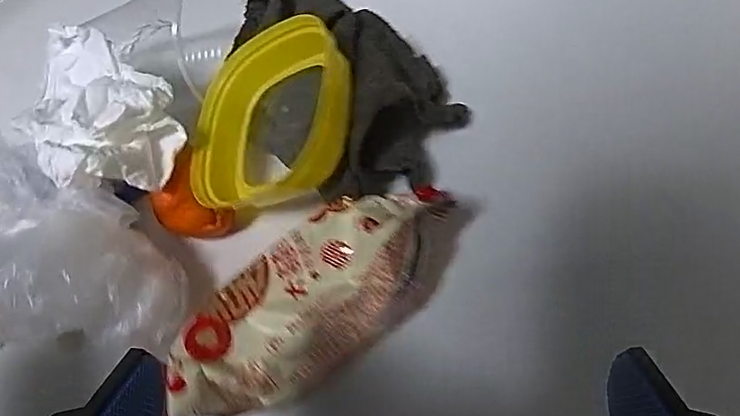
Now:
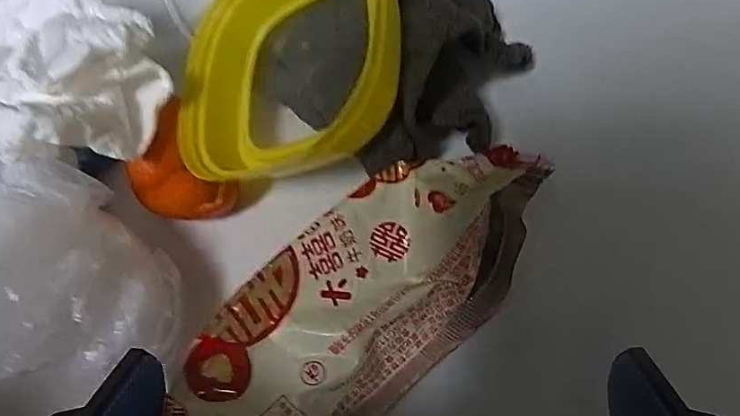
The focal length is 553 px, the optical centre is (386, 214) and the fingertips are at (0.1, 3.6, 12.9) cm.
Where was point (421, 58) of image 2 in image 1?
[363, 120]
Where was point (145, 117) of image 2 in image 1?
[166, 159]
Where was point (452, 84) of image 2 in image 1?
[392, 139]
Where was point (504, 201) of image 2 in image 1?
[422, 227]
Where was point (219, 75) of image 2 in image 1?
[222, 129]
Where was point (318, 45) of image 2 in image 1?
[295, 108]
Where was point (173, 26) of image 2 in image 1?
[188, 89]
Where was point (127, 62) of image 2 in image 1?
[153, 118]
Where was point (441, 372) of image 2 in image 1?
[374, 351]
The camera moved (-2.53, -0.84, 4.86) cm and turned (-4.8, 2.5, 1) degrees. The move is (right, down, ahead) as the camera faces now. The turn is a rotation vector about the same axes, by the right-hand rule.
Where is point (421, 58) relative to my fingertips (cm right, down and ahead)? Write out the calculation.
In image 1: (363, 120)
Lens distortion: small
Corrected for the turn = (363, 120) rotated by (4.8, -2.5, -1) degrees = (336, 72)
Disparity in x = 336 - 421 = -85 px
Pixels from centre = 336 - 386 = -50 px
Depth = (focal length × move right - pixels from centre × move ahead) / disparity = (553 × (-2.53) - (-50) × 4.86) / (-85) = (-1399.09 - (-243)) / (-85) = -1156.09 / (-85) = 13.6 cm
Right of the camera = (x - centre x) × depth / focal length = (421 - 386) × 13.6 / 553 = 0.9 cm
Down from the camera = (y - centre y) × depth / focal length = (58 - 214) × 13.6 / 553 = -3.8 cm
Offset = (right, down, depth) - fingertips = (0.9, -3.8, 13.6) - (0.1, 3.6, 12.9) = (0.8, -7.4, 0.7) cm
Between the fingers? no
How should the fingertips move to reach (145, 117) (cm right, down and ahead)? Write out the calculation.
In image 1: (166, 159)
Lens distortion: noticeable, but triangulation still works here
Corrected for the turn = (166, 159) rotated by (4.8, -2.5, -1) degrees = (133, 114)
Disparity in x = 133 - 145 = -12 px
Pixels from centre = 133 - 386 = -253 px
Depth = (focal length × move right - pixels from centre × move ahead) / disparity = (553 × (-2.53) - (-253) × 4.86) / (-12) = (-1399.09 - (-1229.58)) / (-12) = -169.51 / (-12) = 14.1 cm
Right of the camera ≈ -6.7 cm
Down from the camera ≈ -2.7 cm
Offset = (right, down, depth) - fingertips = (-6.7, -2.7, 14.1) - (0.1, 3.6, 12.9) = (-6.8, -6.3, 1.2) cm
Between the fingers? no
